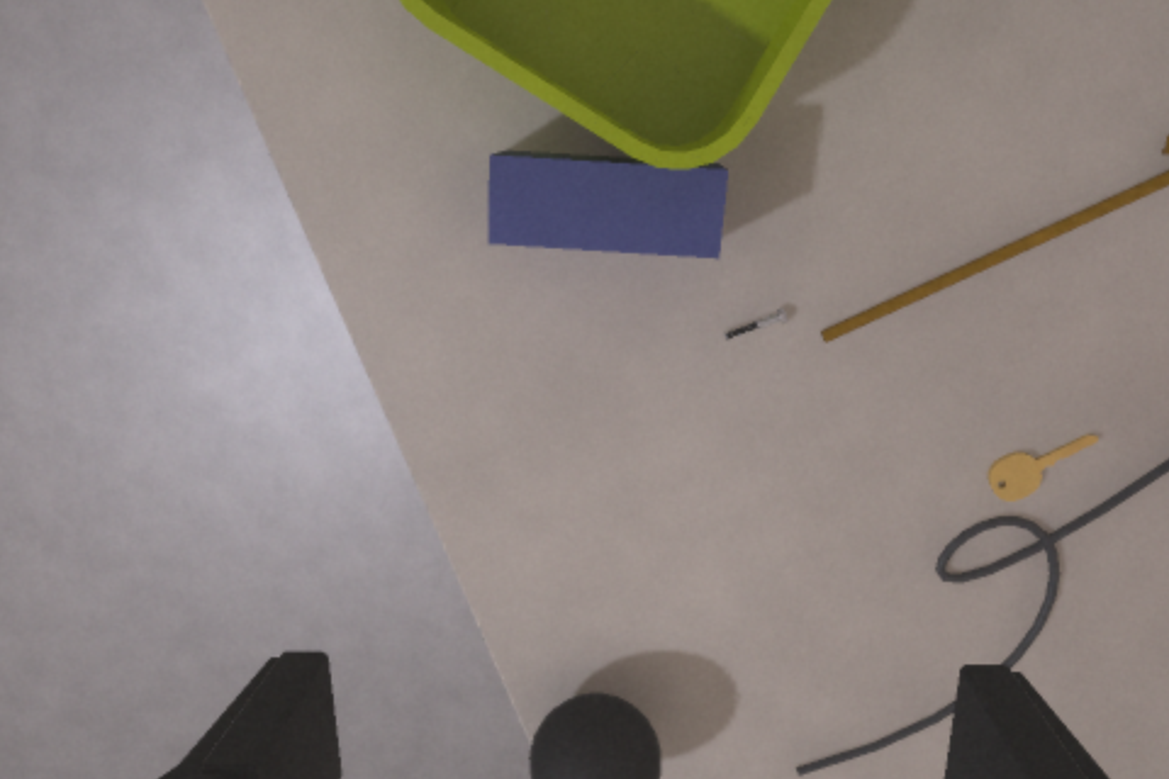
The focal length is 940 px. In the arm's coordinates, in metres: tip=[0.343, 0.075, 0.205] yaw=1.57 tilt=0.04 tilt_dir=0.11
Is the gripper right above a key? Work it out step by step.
Key: pixel (1028, 468)
Going straight down, the gripper lands at: (641, 346)
Gap right in the image ≈ 0.181 m
Gap up in the image ≈ -0.055 m
Image right, in the arm's axes = (cos(yaw), sin(yaw)) = (cos(1.57), sin(1.57)) = (0.001, 1.000)
Image up, in the arm's axes = (-sin(yaw), cos(yaw)) = (-1.000, 0.001)
Move = gap right × image right + gap up × image up = 0.181 × (0.001, 1.000) + (-0.055) × (-1.000, 0.001) = (0.055, 0.181) m
Target = tip + move = (0.343, 0.075) + (0.055, 0.181) = (0.398, 0.256) m
Length of the move = √(0.055² + 0.181²) = 0.189 m
Lined up (within 0.02 m)? 0.189 ≥ 0.02, so no
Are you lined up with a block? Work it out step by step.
Block: pixel (605, 205)
Going straight down, the gripper lands at: (641, 346)
Gap right in the image ≈ -0.015 m
Gap up in the image ≈ 0.066 m
Image right, in the arm's axes = (cos(yaw), sin(yaw)) = (cos(1.57), sin(1.57)) = (0.001, 1.000)
Image up, in the arm's axes = (-sin(yaw), cos(yaw)) = (-1.000, 0.001)
Move = gap right × image right + gap up × image up = -0.015 × (0.001, 1.000) + 0.066 × (-1.000, 0.001) = (-0.066, -0.015) m
Target = tip + move = (0.343, 0.075) + (-0.066, -0.015) = (0.277, 0.060) m
Length of the move = √((-0.066)² + (-0.015)²) = 0.068 m
Lined up (within 0.02 m)? 0.068 ≥ 0.02, so no
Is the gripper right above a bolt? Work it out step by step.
Bolt: pixel (758, 324)
Going straight down, the gripper lands at: (641, 346)
Gap right in the image ≈ 0.051 m
Gap up in the image ≈ 0.011 m
Image right, in the arm's axes = (cos(yaw), sin(yaw)) = (cos(1.57), sin(1.57)) = (0.001, 1.000)
Image up, in the arm's axes = (-sin(yaw), cos(yaw)) = (-1.000, 0.001)
Move = gap right × image right + gap up × image up = 0.051 × (0.001, 1.000) + 0.011 × (-1.000, 0.001) = (-0.011, 0.051) m
Target = tip + move = (0.343, 0.075) + (-0.011, 0.051) = (0.332, 0.126) m
Length of the move = √((-0.011)² + 0.051²) = 0.052 m
Lined up (within 0.02 m)? 0.052 ≥ 0.02, so no
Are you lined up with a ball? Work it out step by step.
Ball: pixel (595, 763)
Going straight down, the gripper lands at: (641, 346)
Gap right in the image ≈ -0.019 m
Gap up in the image ≈ -0.185 m
Image right, in the arm's axes = (cos(yaw), sin(yaw)) = (cos(1.57), sin(1.57)) = (0.001, 1.000)
Image up, in the arm's axes = (-sin(yaw), cos(yaw)) = (-1.000, 0.001)
Move = gap right × image right + gap up × image up = -0.019 × (0.001, 1.000) + (-0.185) × (-1.000, 0.001) = (0.185, -0.019) m
Target = tip + move = (0.343, 0.075) + (0.185, -0.019) = (0.528, 0.056) m
Length of the move = √(0.185² + (-0.019)²) = 0.186 m
Lined up (within 0.02 m)? 0.186 ≥ 0.02, so no
